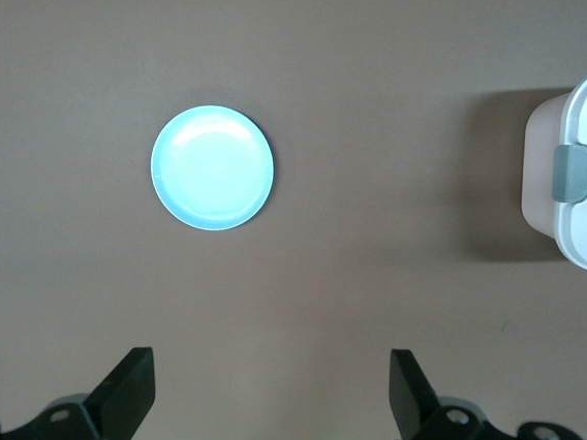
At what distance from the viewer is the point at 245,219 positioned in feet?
1.991

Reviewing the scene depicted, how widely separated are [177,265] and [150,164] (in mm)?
164

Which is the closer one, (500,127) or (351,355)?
(500,127)

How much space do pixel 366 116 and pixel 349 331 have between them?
338 mm

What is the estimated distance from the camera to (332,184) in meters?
0.607

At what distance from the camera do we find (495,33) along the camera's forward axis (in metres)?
0.556

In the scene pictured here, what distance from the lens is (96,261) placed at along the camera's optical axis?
0.648 metres

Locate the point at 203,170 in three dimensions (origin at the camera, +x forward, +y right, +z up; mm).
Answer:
(607, -137, 74)

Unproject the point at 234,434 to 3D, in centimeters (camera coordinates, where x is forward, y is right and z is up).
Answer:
(69.2, -10.3, -37.3)

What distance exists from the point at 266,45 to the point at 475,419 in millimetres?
569

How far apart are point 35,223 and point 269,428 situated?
0.515 meters

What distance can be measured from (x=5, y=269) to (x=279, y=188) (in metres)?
0.474

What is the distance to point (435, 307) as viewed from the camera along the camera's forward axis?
63.2 cm

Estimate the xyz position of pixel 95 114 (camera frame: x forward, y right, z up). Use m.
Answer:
(0.606, -0.300, 0.161)

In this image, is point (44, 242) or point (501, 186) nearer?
point (501, 186)

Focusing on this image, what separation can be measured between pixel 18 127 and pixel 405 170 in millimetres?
597

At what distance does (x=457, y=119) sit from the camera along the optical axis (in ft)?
1.902

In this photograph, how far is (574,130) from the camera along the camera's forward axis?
43.3cm

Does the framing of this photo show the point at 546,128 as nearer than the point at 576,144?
No

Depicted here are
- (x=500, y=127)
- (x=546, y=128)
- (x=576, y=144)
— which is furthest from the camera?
(x=500, y=127)

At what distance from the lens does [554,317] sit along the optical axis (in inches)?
24.61

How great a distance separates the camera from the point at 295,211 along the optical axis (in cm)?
61.7

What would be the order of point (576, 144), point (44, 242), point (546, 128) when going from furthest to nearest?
point (44, 242) > point (546, 128) > point (576, 144)
